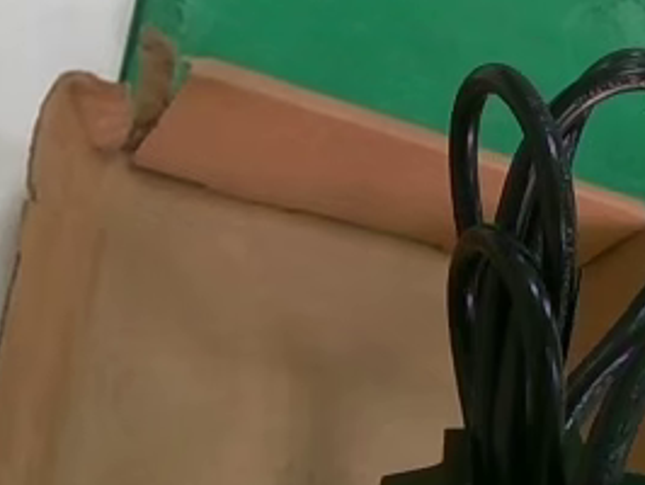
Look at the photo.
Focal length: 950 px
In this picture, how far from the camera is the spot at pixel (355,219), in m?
0.323 metres

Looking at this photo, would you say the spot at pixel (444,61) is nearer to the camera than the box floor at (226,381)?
No

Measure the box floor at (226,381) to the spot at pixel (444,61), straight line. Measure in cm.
16.9 centimetres

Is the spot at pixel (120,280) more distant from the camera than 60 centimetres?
No

